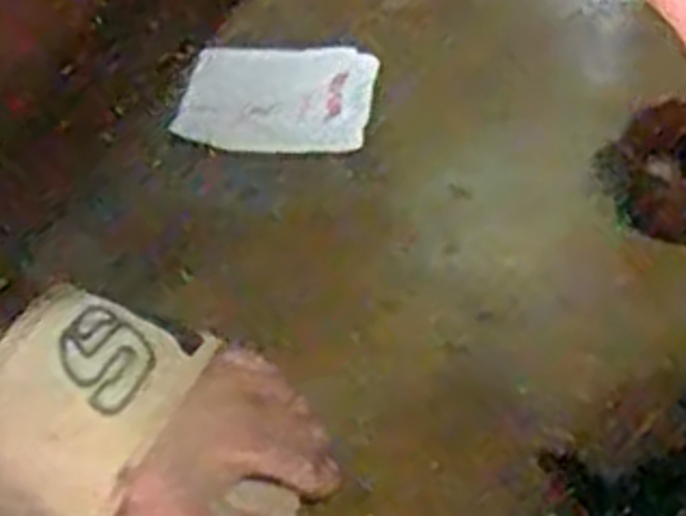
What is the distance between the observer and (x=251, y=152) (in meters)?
0.79

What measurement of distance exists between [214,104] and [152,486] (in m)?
0.31

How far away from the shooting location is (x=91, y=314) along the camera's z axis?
58.4 cm

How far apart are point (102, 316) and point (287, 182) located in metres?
0.21

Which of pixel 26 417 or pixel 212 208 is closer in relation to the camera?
pixel 26 417

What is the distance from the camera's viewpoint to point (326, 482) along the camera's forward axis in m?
0.58

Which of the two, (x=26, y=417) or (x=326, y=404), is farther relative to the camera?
(x=326, y=404)

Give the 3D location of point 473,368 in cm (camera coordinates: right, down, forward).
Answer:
(6.1, 5.1, 64.7)

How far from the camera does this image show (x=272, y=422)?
1.913 ft

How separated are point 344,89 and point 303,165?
7.0 cm

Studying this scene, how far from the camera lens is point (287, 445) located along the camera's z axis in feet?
1.90

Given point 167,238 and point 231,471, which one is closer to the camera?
point 231,471

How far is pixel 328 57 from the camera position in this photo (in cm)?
83.2

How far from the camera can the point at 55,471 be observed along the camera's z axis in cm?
55.5

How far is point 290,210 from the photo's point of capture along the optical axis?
0.76 metres

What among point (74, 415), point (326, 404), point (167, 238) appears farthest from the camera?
point (167, 238)

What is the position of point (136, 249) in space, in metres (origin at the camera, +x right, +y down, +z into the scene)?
(-0.108, -0.005, 0.728)

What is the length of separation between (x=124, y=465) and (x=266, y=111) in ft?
1.00

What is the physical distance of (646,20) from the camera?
935 millimetres

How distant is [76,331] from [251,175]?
0.737ft

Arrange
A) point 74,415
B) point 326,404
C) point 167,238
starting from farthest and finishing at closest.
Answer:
point 167,238 > point 326,404 > point 74,415

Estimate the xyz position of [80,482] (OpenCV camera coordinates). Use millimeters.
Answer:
(-103, 88, 553)

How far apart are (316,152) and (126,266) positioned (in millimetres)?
134
